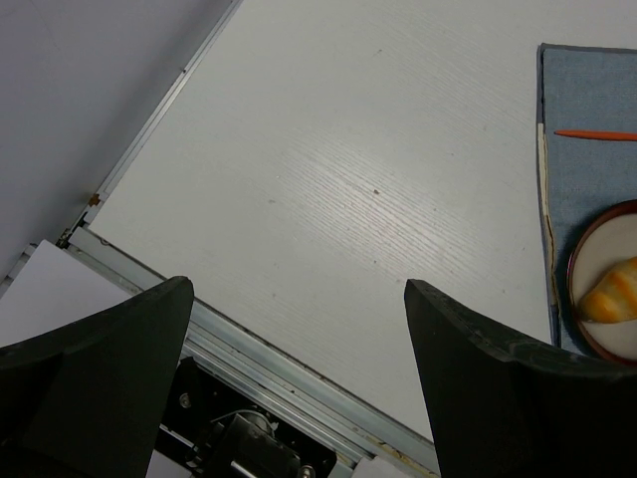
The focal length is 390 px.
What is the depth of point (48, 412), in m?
0.069
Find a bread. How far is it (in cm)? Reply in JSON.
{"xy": [611, 301], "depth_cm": 42.0}
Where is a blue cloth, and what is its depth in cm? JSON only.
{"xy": [589, 85], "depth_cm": 46.9}
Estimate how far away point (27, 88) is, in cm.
31.5
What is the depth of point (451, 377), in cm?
10.4
